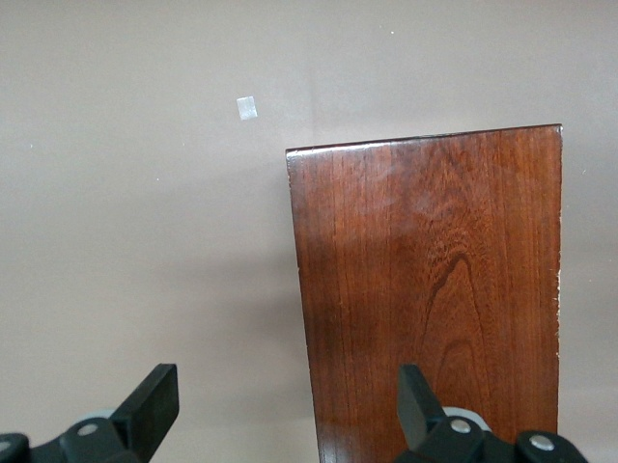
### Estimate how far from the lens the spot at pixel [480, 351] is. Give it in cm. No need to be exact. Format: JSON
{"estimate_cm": 38}

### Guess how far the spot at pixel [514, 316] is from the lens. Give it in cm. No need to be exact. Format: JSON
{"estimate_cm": 37}

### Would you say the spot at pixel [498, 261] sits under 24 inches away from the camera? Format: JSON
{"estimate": true}

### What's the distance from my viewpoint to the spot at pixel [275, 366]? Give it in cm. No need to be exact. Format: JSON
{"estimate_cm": 59}

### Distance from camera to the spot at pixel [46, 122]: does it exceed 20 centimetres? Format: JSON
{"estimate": true}

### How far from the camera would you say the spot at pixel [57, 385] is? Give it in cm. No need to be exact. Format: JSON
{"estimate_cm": 59}

